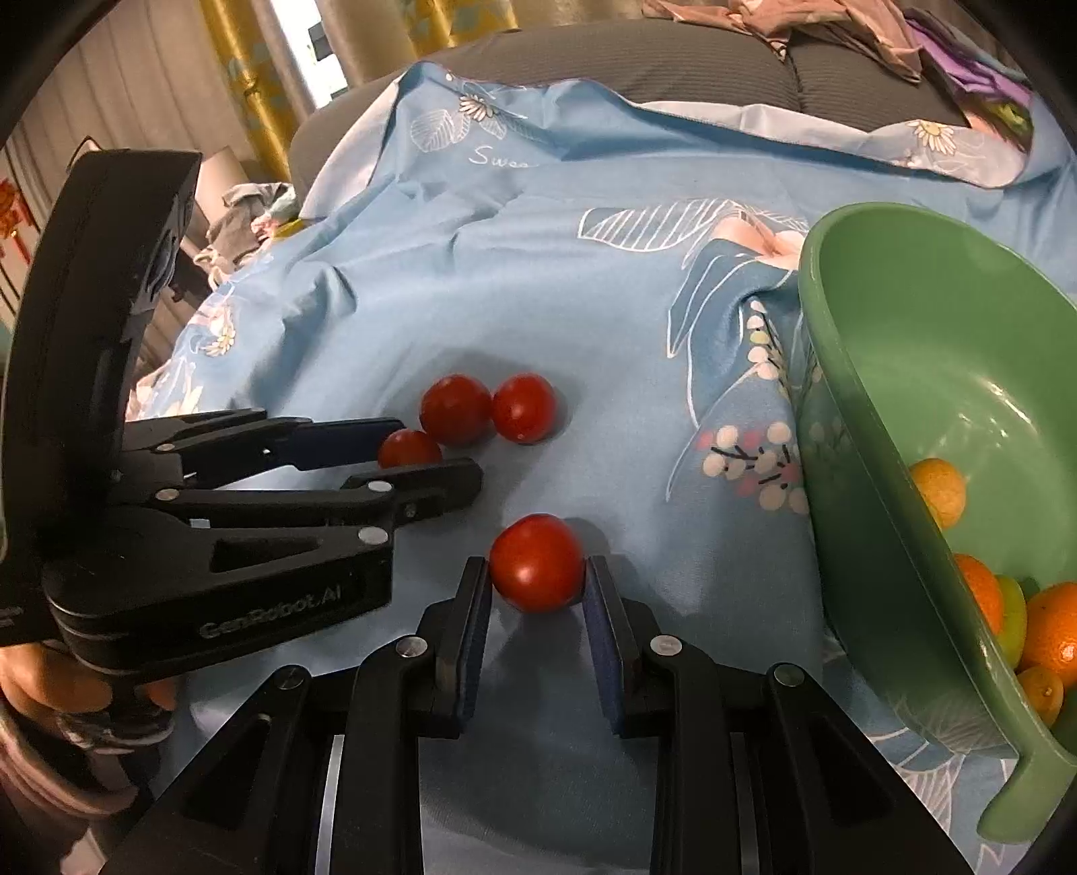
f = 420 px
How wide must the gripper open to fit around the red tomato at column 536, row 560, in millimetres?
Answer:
Looks like 26 millimetres.
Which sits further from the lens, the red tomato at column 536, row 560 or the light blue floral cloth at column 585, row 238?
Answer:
The light blue floral cloth is the more distant one.
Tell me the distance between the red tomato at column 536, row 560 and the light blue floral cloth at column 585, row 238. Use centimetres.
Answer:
Close to 19.5 centimetres.
